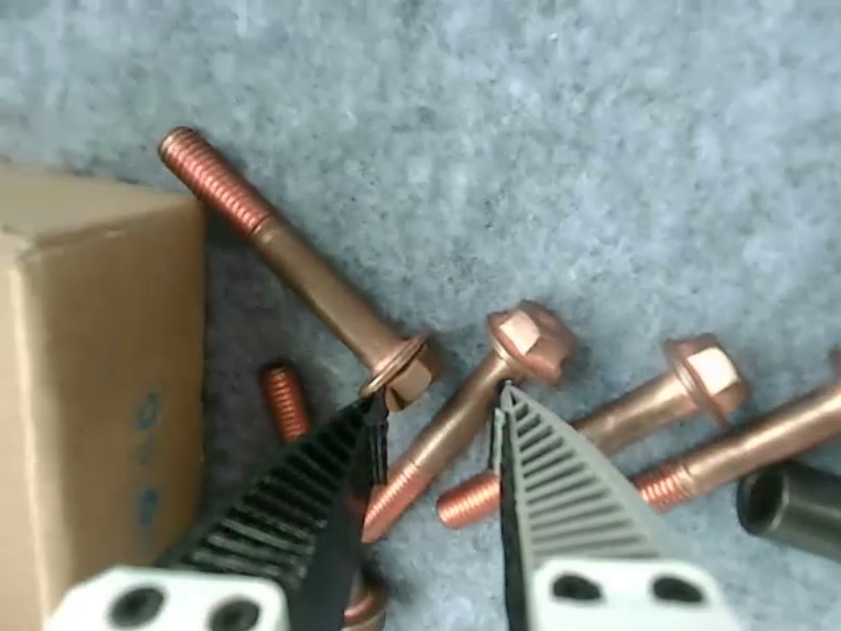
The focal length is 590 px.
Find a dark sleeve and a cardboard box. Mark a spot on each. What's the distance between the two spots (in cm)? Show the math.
Dark sleeve: at (789, 505), depth ≈ 12.0 cm
Cardboard box: at (92, 396), depth ≈ 10.0 cm
Difference across the image ≈ 13.2 cm
Depth difference = 12.0 - 10.0 = 2.0 cm
Straight-line distance = √(difference across the image² + depth difference²) = √(13.2² + 2.0²) = 13.4 cm
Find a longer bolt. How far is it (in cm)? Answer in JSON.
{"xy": [283, 257], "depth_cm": 12.3}
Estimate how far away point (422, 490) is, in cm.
14.3
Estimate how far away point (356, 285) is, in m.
0.13
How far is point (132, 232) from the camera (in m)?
0.10
